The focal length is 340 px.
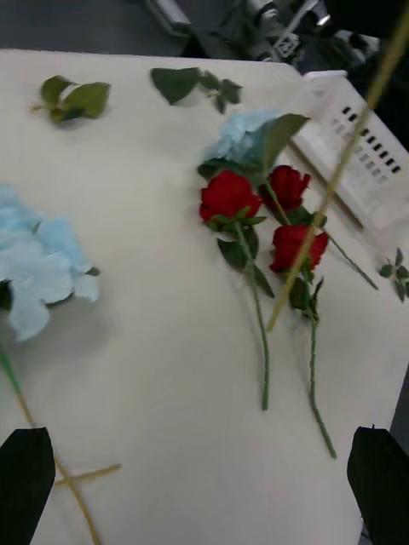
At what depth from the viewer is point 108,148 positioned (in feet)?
1.440

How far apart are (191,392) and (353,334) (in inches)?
12.83

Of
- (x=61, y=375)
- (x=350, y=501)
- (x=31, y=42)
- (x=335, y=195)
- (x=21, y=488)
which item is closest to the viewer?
(x=21, y=488)

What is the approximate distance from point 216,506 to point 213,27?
3.416m

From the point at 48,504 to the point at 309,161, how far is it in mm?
751

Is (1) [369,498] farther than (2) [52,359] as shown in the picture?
No

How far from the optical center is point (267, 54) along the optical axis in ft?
7.058

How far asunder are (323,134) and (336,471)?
2.600 ft

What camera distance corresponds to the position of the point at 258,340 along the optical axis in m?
0.424

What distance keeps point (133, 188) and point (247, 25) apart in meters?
2.170

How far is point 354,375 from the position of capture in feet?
1.622

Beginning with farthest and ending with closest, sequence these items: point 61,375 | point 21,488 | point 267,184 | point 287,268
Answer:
1. point 267,184
2. point 287,268
3. point 61,375
4. point 21,488

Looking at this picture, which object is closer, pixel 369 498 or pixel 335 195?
pixel 369 498

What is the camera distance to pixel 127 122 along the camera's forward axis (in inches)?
19.05

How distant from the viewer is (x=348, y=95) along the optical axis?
0.840 m

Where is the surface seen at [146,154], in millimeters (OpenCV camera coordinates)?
(-80, -168, 473)

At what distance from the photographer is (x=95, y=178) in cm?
40.4

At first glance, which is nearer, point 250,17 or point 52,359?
point 52,359

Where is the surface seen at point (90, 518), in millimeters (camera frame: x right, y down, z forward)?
(-85, 186, 250)

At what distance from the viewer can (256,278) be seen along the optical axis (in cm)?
47.2

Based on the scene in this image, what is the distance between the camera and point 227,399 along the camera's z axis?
0.359 metres

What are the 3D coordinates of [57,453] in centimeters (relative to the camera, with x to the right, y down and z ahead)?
(-11.3, 14.1, 25.7)

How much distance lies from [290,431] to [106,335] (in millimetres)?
239
